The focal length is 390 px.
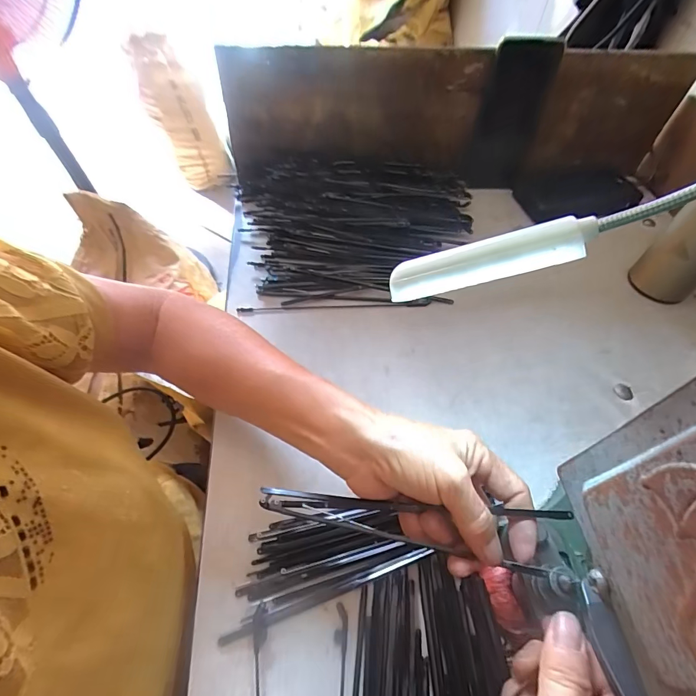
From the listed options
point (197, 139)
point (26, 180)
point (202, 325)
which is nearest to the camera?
point (202, 325)

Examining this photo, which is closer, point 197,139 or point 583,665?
point 583,665

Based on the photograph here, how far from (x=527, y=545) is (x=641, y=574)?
4.16 inches

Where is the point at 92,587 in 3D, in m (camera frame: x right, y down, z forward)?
(-0.130, 0.122, 0.198)

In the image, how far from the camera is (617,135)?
566mm

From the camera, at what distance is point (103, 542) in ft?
0.687

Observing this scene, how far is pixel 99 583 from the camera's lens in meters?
0.202

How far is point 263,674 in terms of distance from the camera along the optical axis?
24.3cm

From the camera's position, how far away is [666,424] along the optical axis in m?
0.120

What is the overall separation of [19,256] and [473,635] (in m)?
0.371

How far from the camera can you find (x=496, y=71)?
462 millimetres

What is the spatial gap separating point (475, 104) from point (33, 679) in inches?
25.52

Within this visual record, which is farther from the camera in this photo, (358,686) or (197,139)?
(197,139)

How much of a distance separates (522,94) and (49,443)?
61.0 cm

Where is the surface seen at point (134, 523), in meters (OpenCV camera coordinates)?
(-0.126, 0.103, 0.229)

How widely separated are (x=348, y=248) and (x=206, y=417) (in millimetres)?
280

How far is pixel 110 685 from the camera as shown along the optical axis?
0.624 feet

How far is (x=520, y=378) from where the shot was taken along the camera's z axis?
1.247 feet

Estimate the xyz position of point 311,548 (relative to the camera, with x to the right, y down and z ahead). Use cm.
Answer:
(-2.6, 14.3, 27.7)

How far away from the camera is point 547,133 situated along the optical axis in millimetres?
560

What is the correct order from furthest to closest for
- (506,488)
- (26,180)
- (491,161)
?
(26,180) > (491,161) > (506,488)

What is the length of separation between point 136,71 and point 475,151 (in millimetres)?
1498

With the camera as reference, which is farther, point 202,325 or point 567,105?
point 567,105
